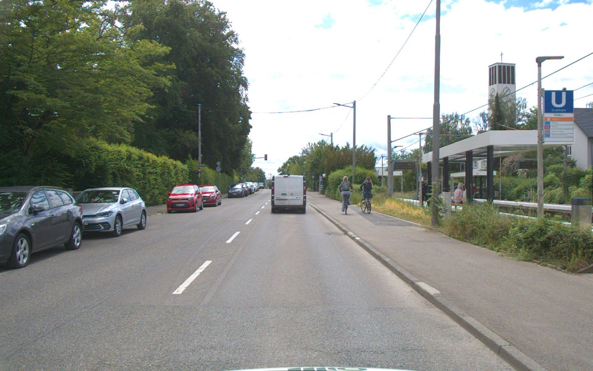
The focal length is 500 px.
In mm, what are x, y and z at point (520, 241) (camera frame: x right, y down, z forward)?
(4765, 1219, 10847)

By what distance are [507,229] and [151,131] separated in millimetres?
49909

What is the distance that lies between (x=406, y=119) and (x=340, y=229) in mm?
21767

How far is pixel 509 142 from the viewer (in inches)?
589

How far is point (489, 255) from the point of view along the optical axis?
1083 cm

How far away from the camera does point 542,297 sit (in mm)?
6656

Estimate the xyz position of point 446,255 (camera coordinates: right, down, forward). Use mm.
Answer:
(3084, 1486, 10598)

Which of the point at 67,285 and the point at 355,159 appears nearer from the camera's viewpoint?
the point at 67,285

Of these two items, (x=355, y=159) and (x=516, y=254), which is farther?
(x=355, y=159)

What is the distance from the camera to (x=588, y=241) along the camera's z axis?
359 inches

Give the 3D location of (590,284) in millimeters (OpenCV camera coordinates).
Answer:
(4567, 1531, 7867)

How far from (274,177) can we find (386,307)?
62.8ft

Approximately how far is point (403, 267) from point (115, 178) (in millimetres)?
20955

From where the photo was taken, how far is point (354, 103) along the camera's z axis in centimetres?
4879

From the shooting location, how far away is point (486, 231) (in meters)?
12.6

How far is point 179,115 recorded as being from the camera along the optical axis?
62.7m

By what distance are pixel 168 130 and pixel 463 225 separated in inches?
2136

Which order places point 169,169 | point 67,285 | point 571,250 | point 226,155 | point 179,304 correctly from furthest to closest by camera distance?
1. point 226,155
2. point 169,169
3. point 571,250
4. point 67,285
5. point 179,304

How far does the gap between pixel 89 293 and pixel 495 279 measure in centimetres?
623

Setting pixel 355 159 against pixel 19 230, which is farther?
pixel 355 159

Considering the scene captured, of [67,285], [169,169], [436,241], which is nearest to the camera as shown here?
[67,285]

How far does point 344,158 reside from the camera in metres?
57.5

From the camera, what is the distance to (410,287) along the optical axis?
25.3 feet
